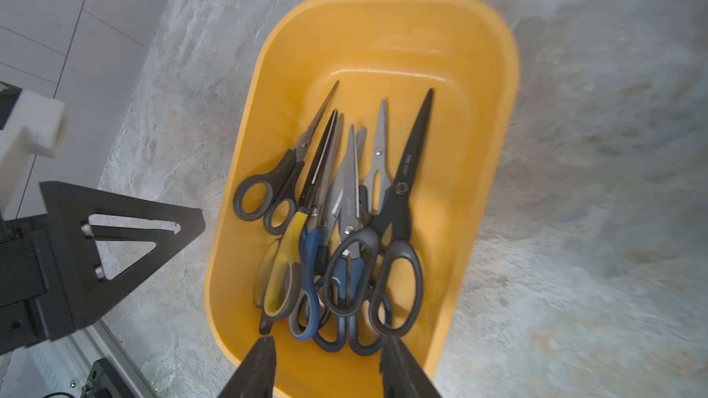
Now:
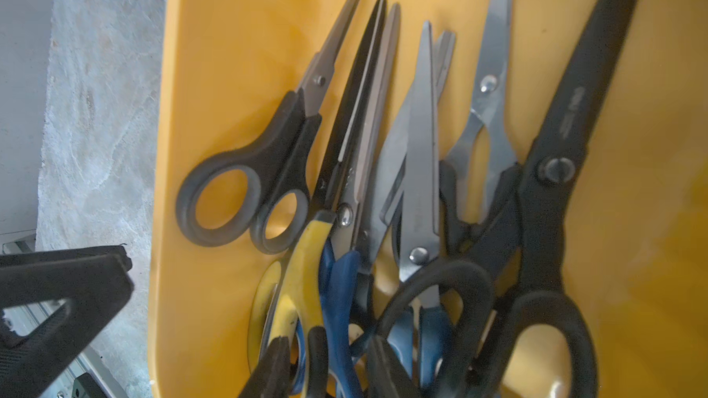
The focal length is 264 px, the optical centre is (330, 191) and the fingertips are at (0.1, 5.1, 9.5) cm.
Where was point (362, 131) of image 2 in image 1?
[324, 170]
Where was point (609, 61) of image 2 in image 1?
[419, 144]
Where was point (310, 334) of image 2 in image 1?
[293, 265]
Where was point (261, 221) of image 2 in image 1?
[274, 211]
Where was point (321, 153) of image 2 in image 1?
[303, 180]
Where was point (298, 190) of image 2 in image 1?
[290, 199]
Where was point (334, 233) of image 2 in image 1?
[308, 220]
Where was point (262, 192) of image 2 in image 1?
[272, 197]
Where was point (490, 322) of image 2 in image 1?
[378, 260]
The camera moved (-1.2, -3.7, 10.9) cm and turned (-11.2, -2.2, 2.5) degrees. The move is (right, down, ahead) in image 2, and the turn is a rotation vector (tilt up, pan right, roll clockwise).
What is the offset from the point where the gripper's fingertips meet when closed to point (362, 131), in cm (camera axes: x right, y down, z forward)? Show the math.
In image 1: (324, 170)
Lens distortion: small
Without the rotation = (324, 170) rotated by (11.2, 2.2, -2.5) degrees = (332, 117)
Shift in x = 332 − 362 = -30 px
Pixels from centre = 332 − 330 = 2 px
Depth = (focal length × move right − pixels from centre × move ahead) / shift = (264 × (-1.2) − 2 × 10.9) / (-30) = (-316.8 − 21.8) / (-30) = -338.6 / (-30) = 11.3 cm
Right of the camera ≈ 1.4 cm
Down from the camera ≈ -2.4 cm
From the fingertips = (right, down, depth) − fingertips = (1.4, -2.4, 11.3) − (0.1, 5.1, 9.5) = (1.3, -7.5, 1.8) cm
Between the fingers? no
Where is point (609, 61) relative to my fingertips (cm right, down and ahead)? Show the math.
In image 1: (419, 144)
Lens distortion: small
Without the rotation = (419, 144) rotated by (11.2, 2.2, -2.5) degrees = (433, 83)
Shift in x = 433 − 609 = -176 px
Pixels from centre = 433 − 330 = 103 px
Depth = (focal length × move right − pixels from centre × move ahead) / shift = (264 × (-1.2) − 103 × 10.9) / (-176) = (-316.8 − 1122.7) / (-176) = -1439.5 / (-176) = 8.2 cm
Right of the camera ≈ 8.6 cm
Down from the camera ≈ -3.8 cm
From the fingertips = (right, down, depth) − fingertips = (8.6, -3.8, 8.2) − (0.1, 5.1, 9.5) = (8.5, -8.9, -1.3) cm
Between the fingers? no
